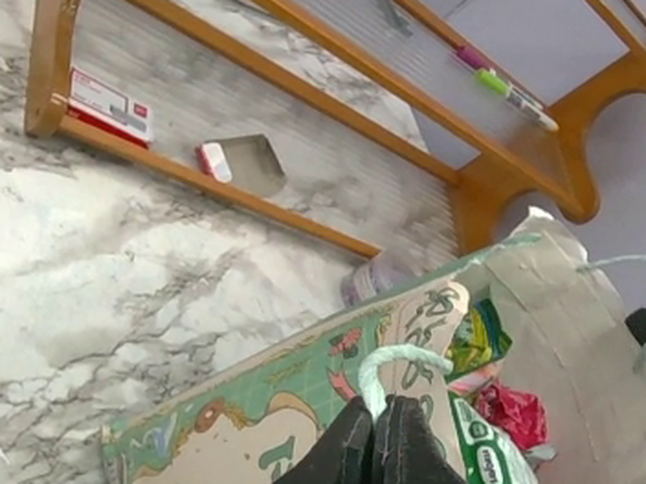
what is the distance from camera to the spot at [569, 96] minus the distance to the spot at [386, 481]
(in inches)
About 26.6 in further away.
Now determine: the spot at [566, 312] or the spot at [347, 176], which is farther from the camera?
The spot at [347, 176] is further.
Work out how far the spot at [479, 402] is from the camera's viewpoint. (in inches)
It's about 14.2 in away.
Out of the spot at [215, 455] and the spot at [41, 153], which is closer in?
Going with the spot at [215, 455].
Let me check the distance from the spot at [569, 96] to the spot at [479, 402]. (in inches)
20.1 in or so.
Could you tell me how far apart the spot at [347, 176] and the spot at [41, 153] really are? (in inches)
Roughly 12.5 in.
